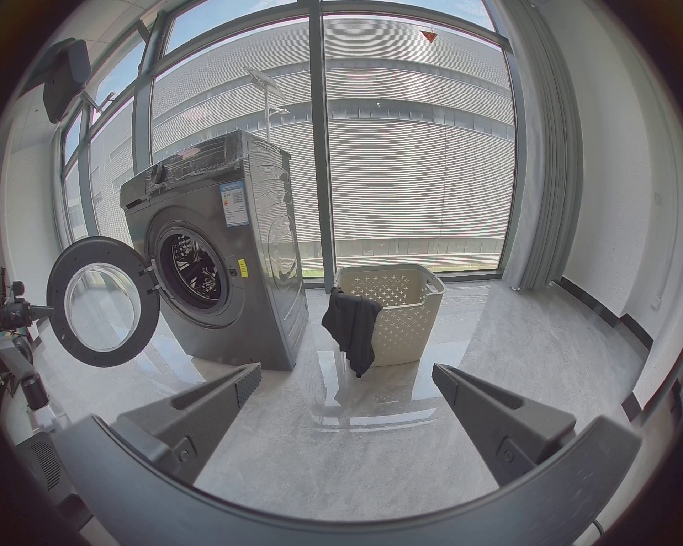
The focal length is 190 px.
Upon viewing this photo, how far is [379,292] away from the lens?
815 mm

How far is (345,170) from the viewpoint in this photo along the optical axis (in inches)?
41.83

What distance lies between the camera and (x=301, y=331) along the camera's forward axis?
33.14 inches

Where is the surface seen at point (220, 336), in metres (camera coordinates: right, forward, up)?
(-0.471, 0.614, -0.249)

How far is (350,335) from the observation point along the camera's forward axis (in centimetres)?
55.2

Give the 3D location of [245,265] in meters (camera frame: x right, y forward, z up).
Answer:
(-0.265, 0.476, 0.020)

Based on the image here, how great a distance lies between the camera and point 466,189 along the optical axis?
1.082 meters

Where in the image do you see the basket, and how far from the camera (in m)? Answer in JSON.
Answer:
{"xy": [401, 312], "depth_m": 0.572}

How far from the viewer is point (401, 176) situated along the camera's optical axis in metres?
1.069

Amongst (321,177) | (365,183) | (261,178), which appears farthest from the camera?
(365,183)

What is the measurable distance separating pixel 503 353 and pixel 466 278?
760mm

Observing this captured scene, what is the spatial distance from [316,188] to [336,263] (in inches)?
20.77

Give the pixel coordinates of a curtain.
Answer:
[548,157]

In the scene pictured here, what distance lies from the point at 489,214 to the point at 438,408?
136.8cm

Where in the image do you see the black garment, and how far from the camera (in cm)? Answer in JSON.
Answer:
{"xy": [352, 327], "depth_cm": 54.6}

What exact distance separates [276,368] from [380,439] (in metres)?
0.467

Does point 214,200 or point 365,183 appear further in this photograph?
point 365,183

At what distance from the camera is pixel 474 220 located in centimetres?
117.2

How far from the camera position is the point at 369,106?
880 mm

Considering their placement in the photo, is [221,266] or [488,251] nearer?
[221,266]
